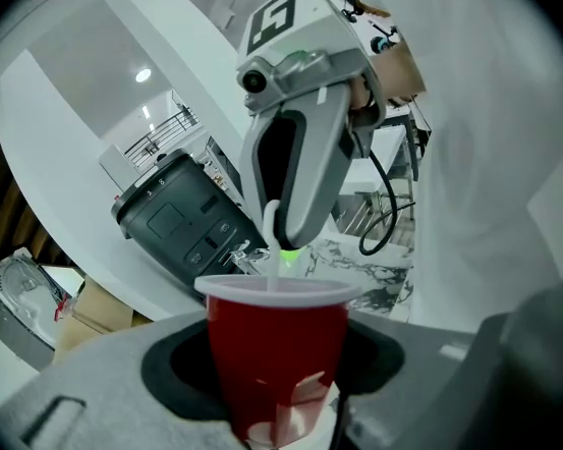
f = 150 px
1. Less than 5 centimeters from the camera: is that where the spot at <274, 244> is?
no
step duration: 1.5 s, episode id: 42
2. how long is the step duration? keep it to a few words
1.5 s
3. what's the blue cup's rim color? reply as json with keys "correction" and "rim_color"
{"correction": "the cup is red, not blue", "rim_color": "white"}
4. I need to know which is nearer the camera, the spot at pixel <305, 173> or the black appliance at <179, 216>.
the spot at pixel <305, 173>
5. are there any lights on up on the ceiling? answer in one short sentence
yes, there are bright lights on the ceiling.
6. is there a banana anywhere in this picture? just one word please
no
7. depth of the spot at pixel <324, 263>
~50.8 centimeters
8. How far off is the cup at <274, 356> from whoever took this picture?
~5.0 centimeters
